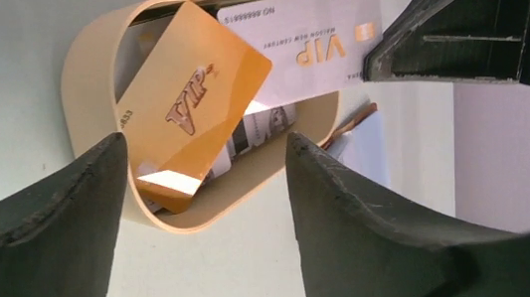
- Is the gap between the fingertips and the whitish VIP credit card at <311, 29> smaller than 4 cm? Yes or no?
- no
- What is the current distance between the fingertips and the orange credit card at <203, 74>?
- The fingertips are 0.056 m from the orange credit card at <203, 74>.
